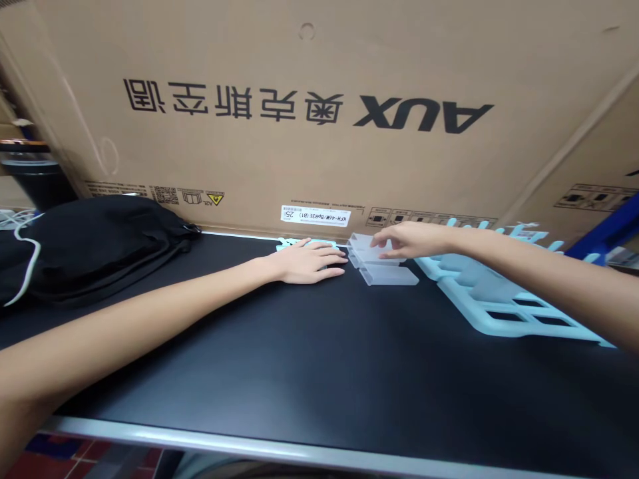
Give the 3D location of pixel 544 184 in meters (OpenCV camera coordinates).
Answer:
(0.392, -0.128, 0.419)

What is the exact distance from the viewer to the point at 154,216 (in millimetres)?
376

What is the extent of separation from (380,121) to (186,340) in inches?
18.93

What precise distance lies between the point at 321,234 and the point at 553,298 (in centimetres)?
36.5

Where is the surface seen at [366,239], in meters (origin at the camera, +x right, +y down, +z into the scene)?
(0.091, 0.001, 0.438)

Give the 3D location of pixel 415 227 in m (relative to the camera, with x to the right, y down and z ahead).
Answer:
(0.140, -0.023, 0.330)

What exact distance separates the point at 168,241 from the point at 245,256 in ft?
0.508

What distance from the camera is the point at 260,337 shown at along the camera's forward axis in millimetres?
242

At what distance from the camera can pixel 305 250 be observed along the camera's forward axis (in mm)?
371

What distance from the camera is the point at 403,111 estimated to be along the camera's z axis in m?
0.343

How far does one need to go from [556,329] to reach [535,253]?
0.169m

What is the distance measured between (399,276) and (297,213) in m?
0.250

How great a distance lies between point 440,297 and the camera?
1.193ft

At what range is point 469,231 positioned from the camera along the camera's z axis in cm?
28.0

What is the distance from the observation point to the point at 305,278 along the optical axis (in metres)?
0.322

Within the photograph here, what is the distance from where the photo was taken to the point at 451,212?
455 millimetres

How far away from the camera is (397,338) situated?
27.5 cm
